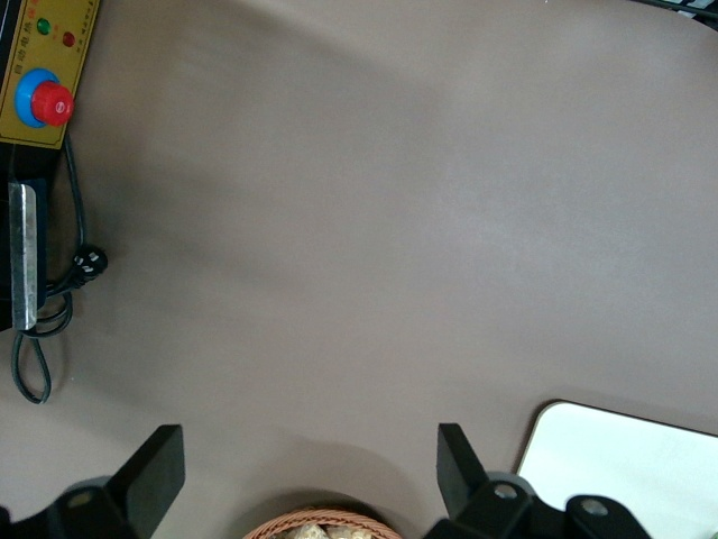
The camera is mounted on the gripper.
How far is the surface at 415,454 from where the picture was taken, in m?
0.563
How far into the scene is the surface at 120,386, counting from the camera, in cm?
55.6
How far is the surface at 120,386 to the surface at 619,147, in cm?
67.3
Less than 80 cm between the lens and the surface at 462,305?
Yes
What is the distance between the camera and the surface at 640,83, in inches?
19.0
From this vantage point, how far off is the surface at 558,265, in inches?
20.4
